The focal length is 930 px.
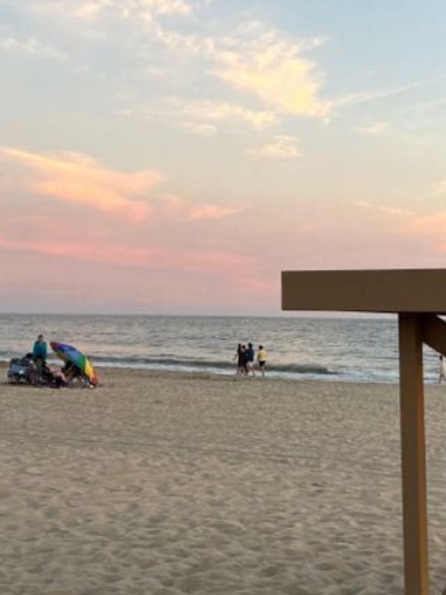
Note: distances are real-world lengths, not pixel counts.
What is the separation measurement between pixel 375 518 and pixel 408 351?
523 centimetres

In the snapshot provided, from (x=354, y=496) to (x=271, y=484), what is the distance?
1167 millimetres

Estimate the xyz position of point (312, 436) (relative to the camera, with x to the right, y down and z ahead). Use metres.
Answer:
(1.54, 2.36, 16.70)

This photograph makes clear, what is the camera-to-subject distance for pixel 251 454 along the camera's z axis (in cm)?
1422

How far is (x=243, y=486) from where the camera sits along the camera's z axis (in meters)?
11.4

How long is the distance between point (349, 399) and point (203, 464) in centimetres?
1240

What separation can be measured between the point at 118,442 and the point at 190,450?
54.6 inches

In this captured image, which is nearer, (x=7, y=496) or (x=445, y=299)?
(x=445, y=299)

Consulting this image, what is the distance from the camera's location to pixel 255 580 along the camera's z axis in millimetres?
7286

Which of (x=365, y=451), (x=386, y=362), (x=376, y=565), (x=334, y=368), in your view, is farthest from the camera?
(x=386, y=362)

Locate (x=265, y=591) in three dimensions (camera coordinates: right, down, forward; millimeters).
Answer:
(301, 2049, 6996)

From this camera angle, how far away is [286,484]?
1159 cm

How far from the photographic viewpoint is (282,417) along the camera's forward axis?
1998 centimetres

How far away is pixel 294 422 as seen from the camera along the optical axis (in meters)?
18.9

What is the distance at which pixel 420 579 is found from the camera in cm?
485

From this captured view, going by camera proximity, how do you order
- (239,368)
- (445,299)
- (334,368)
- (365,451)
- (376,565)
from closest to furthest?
(445,299)
(376,565)
(365,451)
(239,368)
(334,368)

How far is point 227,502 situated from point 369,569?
9.46ft

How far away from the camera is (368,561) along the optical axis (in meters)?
7.89

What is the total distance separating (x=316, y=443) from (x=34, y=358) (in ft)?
41.6

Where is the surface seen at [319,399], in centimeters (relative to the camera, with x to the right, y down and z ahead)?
(247, 257, 2469)

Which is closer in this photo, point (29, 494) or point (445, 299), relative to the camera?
point (445, 299)

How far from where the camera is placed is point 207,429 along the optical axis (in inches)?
678

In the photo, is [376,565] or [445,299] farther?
[376,565]
